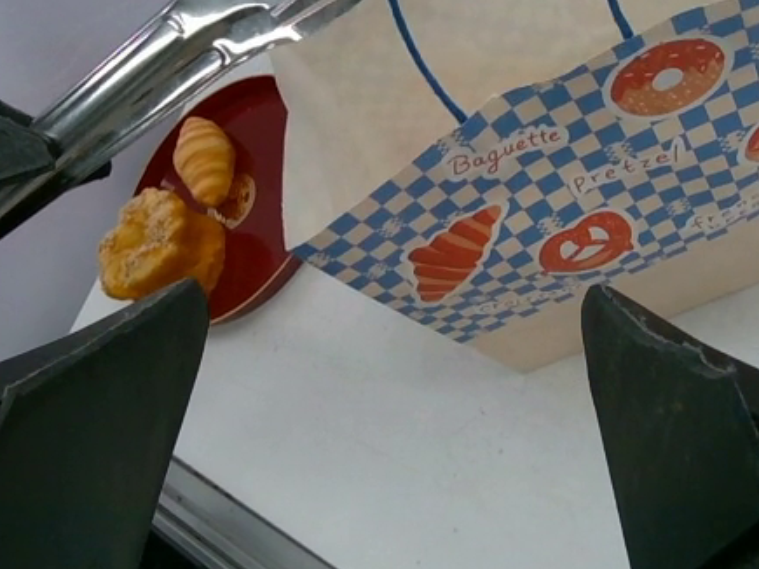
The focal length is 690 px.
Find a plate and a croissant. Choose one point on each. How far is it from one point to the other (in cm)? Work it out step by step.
Plate: pixel (248, 109), depth: about 81.5 cm
Croissant: pixel (205, 150), depth: about 76.3 cm
Gap across the image: about 6.6 cm
Depth gap = 81.5 - 76.3 = 5.2 cm
Total distance = sqrt(gap across the image^2 + depth gap^2) = sqrt(6.6^2 + 5.2^2) = 8.4 cm
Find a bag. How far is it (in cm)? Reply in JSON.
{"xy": [697, 156], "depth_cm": 31.9}
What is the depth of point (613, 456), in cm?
12.8
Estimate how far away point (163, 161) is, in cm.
83.7
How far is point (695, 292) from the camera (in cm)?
44.8
